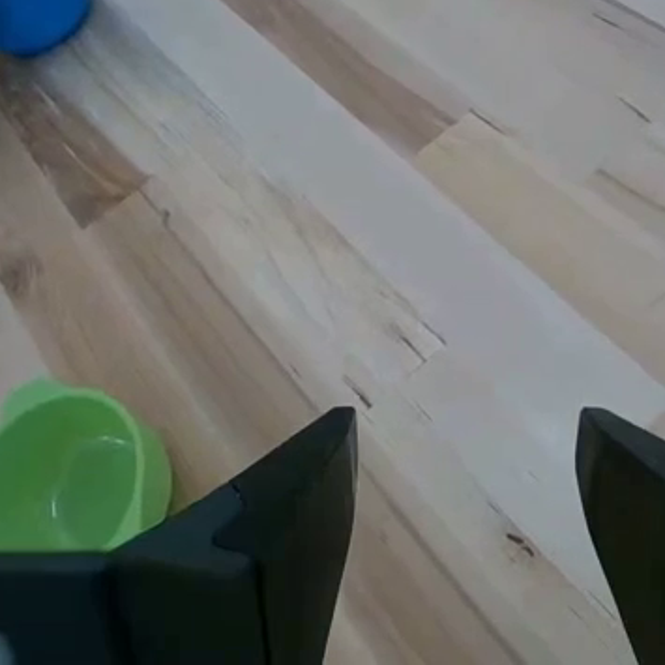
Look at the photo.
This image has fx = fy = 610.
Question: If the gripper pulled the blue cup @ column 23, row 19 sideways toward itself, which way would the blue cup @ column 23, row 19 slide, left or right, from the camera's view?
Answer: right

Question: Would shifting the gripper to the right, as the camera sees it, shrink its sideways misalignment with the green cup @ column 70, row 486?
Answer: no

